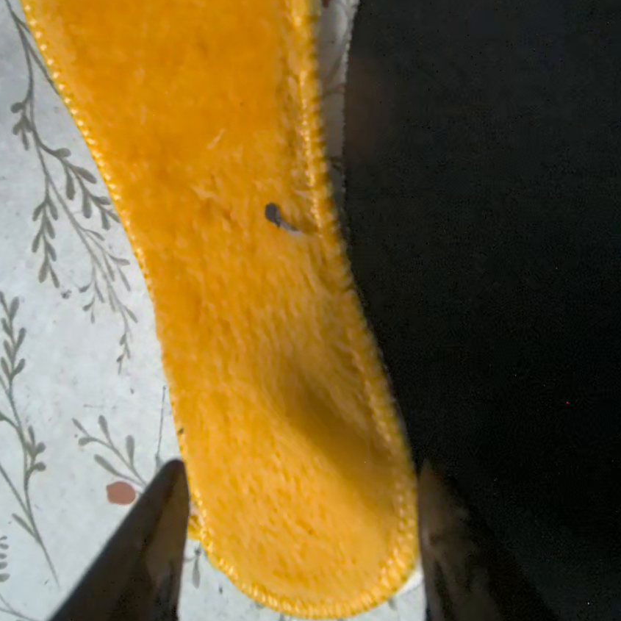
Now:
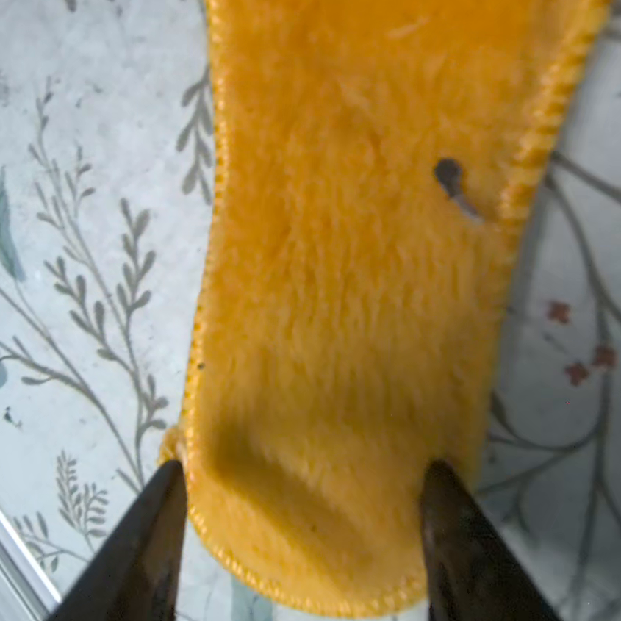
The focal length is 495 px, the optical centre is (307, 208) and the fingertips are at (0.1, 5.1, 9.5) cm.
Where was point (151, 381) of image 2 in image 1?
[31, 431]
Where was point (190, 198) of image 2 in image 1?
[44, 284]
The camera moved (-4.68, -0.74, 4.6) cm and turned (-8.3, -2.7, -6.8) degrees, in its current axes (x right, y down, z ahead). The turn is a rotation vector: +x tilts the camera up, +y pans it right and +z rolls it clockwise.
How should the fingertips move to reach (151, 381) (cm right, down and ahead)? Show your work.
In image 1: (31, 431)
Lens distortion: small
Without the rotation = (31, 431) rotated by (8.3, 2.7, 6.8) degrees = (54, 316)
Shift in x = 54 − 151 = -97 px
Pixels from centre = 54 − 307 = -253 px
Depth = (focal length × move right − pixels from centre × move ahead) / shift = (495 × (-4.68) − (-253) × 4.6) / (-97) = (-2316.6 − (-1163.8)) / (-97) = -1152.8 / (-97) = 11.9 cm
Right of the camera ≈ -3.8 cm
Down from the camera ≈ 3.9 cm
Offset = (right, down, depth) − fingertips = (-3.8, 3.9, 11.9) − (0.1, 5.1, 9.5) = (-3.9, -1.2, 2.4) cm
Between the fingers? no
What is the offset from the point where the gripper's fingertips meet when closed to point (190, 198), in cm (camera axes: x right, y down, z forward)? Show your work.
In image 1: (44, 284)
Lens distortion: small
Without the rotation = (44, 284) rotated by (8.3, 2.7, 6.8) degrees = (72, 182)
Shift in x = 72 − 190 = -118 px
Pixels from centre = 72 − 307 = -235 px
Depth = (focal length × move right − pixels from centre × move ahead) / shift = (495 × (-4.68) − (-235) × 4.6) / (-118) = (-2316.6 − (-1081)) / (-118) = -1235.6 / (-118) = 10.5 cm
Right of the camera = (x − centre x) × depth / focal length = (190 − 307) × 10.5 / 495 = -2.5 cm
Down from the camera = (y − centre y) × depth / focal length = (198 − 208) × 10.5 / 495 = -0.2 cm
Offset = (right, down, depth) − fingertips = (-2.5, -0.2, 10.5) − (0.1, 5.1, 9.5) = (-2.6, -5.3, 1.0) cm
Between the fingers? no
